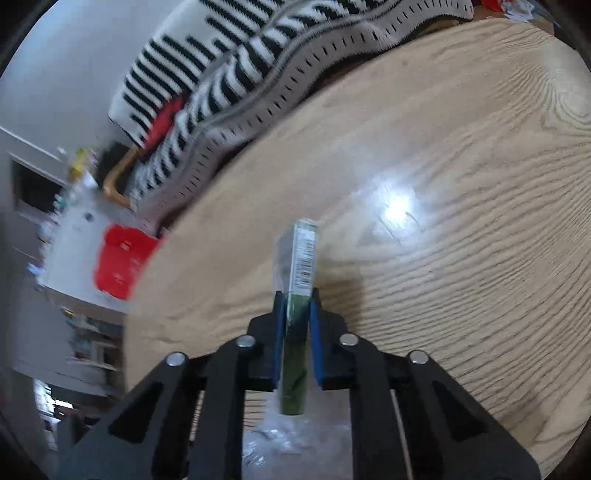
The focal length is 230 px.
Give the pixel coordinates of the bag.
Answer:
[295, 443]

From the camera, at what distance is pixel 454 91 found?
0.137 meters

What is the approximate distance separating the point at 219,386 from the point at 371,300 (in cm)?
11.3

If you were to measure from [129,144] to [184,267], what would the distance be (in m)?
1.507

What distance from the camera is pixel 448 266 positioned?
0.116m

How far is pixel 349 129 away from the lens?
7.99 inches

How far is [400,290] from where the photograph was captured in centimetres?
13.2

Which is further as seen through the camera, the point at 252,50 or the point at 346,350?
the point at 252,50

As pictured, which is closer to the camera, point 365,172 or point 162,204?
point 365,172

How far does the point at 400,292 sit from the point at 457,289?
3.7 cm

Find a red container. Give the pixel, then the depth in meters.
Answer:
(122, 258), 0.818 meters

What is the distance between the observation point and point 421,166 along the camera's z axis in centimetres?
14.5

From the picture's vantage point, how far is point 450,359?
0.096 m

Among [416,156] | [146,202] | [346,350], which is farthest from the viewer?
[146,202]

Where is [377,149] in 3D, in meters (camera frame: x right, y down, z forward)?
(0.070, -0.081, 0.175)

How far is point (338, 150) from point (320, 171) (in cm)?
2.8

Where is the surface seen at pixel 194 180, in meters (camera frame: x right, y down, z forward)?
(-0.367, -0.224, 0.738)

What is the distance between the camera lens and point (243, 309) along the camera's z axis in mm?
214

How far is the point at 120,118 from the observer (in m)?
0.880
